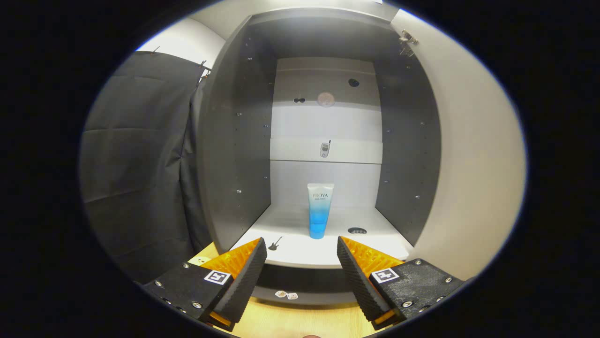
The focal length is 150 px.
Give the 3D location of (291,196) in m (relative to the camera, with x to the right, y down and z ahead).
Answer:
(-0.040, 0.096, 0.481)

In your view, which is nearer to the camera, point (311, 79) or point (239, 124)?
point (239, 124)

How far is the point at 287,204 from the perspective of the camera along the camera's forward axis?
47.9cm

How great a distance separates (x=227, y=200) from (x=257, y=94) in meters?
0.30

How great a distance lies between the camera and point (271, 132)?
18.14 inches

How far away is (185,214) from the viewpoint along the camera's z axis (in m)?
0.66

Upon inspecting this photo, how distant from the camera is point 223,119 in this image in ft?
0.70

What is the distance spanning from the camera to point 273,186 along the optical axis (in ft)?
1.57

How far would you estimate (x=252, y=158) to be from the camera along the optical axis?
0.34m

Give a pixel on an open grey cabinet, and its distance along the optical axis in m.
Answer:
[234,141], 0.257 m

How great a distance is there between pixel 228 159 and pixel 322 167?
290 mm

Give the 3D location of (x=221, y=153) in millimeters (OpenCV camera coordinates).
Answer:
(-135, -33, 220)

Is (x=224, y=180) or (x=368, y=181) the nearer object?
(x=224, y=180)

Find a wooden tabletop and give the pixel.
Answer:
[290,319]

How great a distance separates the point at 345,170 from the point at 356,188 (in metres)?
0.08

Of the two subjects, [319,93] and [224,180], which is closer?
[224,180]

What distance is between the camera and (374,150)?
438 mm

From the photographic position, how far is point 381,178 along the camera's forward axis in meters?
0.43

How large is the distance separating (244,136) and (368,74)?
1.613 ft
